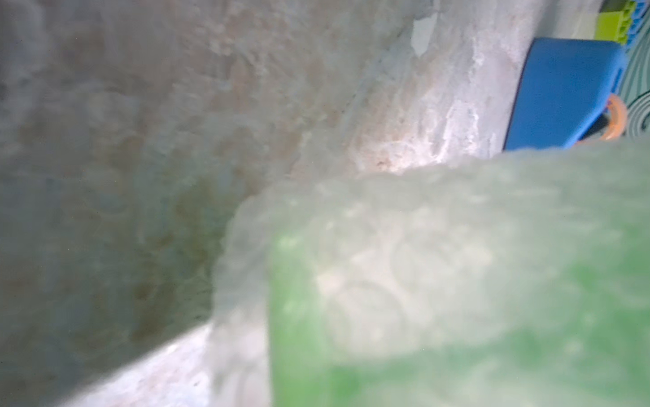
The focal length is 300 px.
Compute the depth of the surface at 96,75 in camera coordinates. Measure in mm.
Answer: 61 millimetres.
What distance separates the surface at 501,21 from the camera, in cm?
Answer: 16.3 centimetres.
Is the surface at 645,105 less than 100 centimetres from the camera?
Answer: Yes.
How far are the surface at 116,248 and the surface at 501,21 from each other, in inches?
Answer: 8.0 inches.
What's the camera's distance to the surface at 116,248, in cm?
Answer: 7.3 centimetres.
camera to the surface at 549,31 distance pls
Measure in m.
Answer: 0.208 metres.
